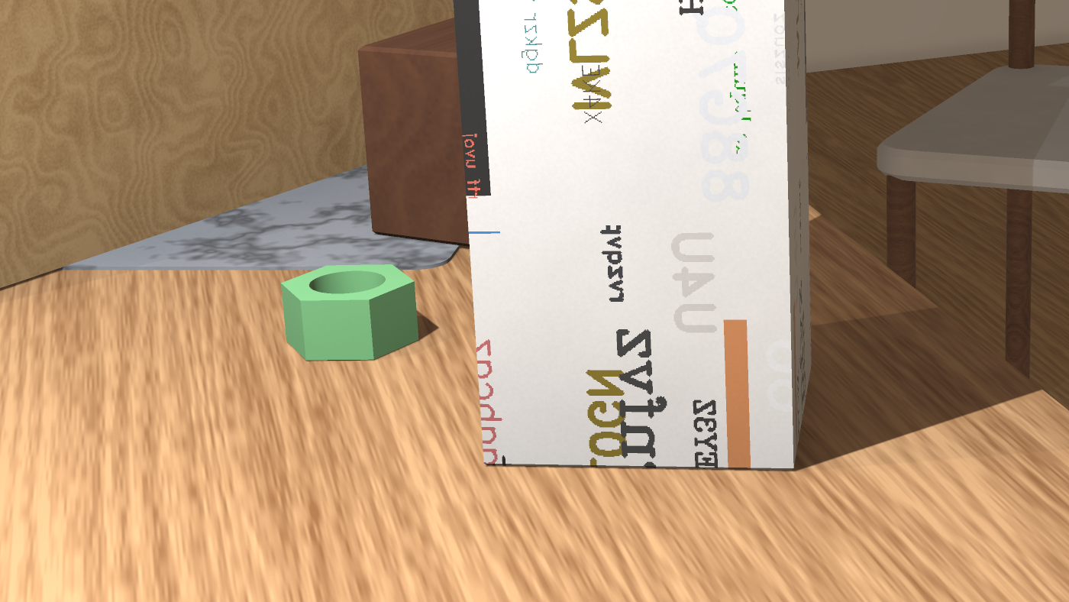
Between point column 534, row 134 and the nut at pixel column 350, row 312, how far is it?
11.8 cm

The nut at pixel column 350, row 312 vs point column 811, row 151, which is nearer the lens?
the nut at pixel column 350, row 312

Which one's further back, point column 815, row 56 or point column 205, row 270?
point column 815, row 56

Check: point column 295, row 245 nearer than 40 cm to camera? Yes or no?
no

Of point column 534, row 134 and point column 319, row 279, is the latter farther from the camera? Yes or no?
yes

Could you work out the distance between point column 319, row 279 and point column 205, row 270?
8.4 cm

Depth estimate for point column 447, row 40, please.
67.6 cm

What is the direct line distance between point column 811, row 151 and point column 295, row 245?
334.9 cm

